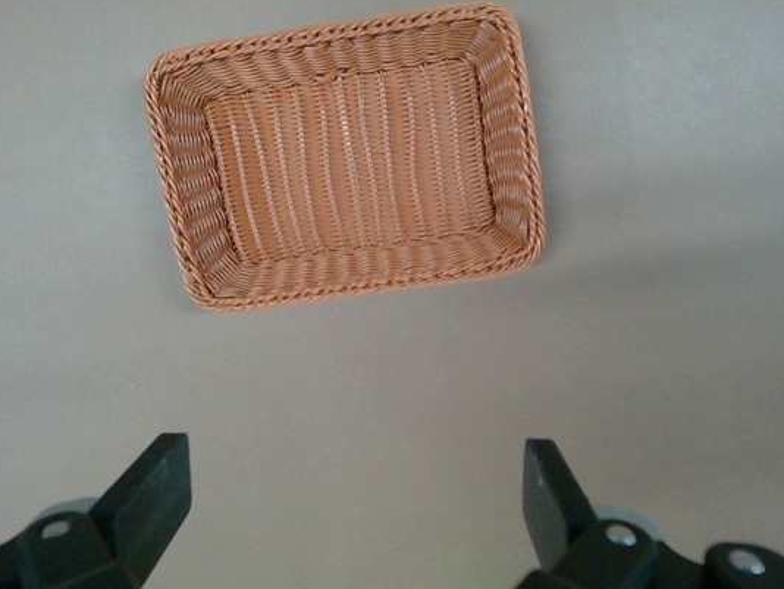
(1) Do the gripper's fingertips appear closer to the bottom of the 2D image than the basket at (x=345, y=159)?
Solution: Yes.
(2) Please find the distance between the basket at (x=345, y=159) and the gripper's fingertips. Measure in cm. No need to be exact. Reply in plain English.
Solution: The basket lies roughly 44 centimeters from the fingertips.
